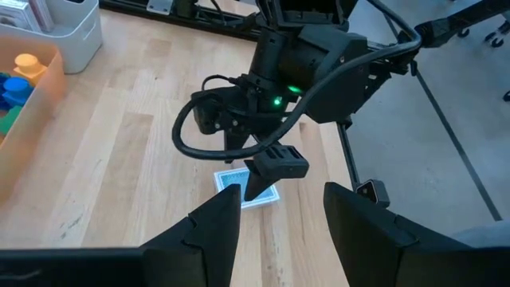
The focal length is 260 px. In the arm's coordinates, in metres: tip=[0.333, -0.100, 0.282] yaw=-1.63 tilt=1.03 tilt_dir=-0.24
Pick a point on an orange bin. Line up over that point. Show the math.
Orange bin: pixel (18, 146)
Going straight down, the gripper lands: below the image
Offset right in the image ≈ -0.257 m
Offset up in the image ≈ 0.150 m
Image right, in the arm's axes = (cos(yaw), sin(yaw)) = (cos(-1.63), sin(-1.63)) = (-0.059, -0.998)
Image up, in the arm's axes = (-sin(yaw), cos(yaw)) = (0.998, -0.059)
Move = offset right × image right + offset up × image up = -0.257 × (-0.059, -0.998) + 0.150 × (0.998, -0.059) = (0.165, 0.248) m
Target = tip + move = (0.333, -0.100) + (0.165, 0.248) = (0.498, 0.148) m
Length of the move = √(0.165² + 0.248²) = 0.298 m
Lined up already (within 0.02 m)? 0.298 ≥ 0.02, so no
